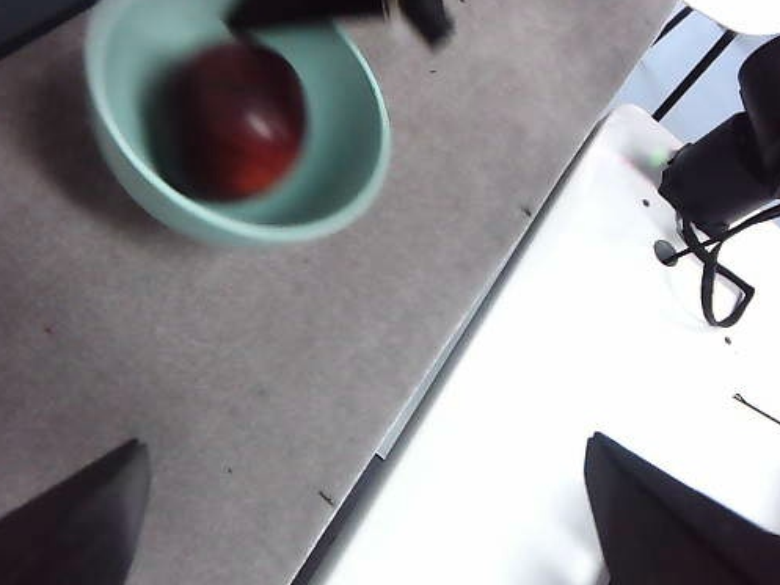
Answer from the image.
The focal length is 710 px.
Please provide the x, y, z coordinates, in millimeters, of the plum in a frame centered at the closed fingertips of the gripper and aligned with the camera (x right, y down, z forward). -57, -99, 178
